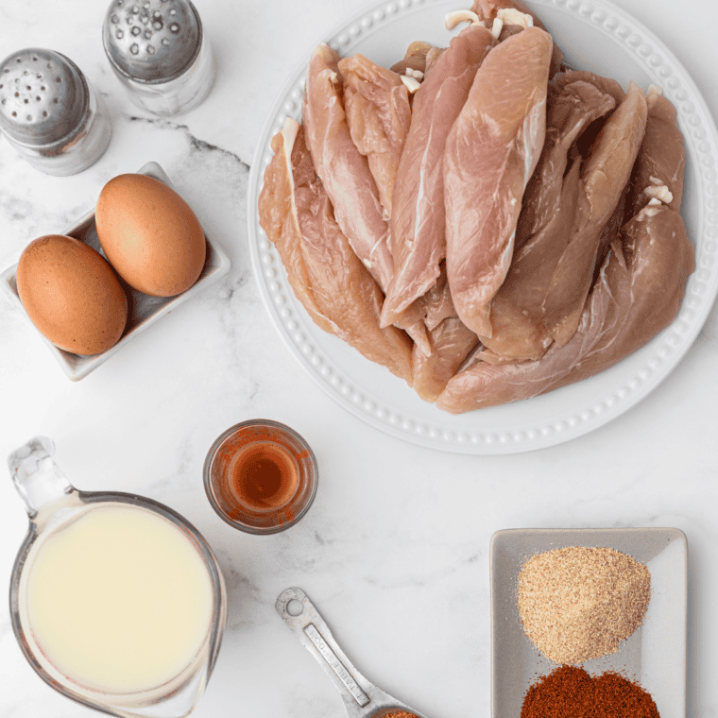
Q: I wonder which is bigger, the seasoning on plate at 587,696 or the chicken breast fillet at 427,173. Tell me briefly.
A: The chicken breast fillet, at its longest.
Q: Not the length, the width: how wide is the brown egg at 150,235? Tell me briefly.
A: About 4.1 centimetres.
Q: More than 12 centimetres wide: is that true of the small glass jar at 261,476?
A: No
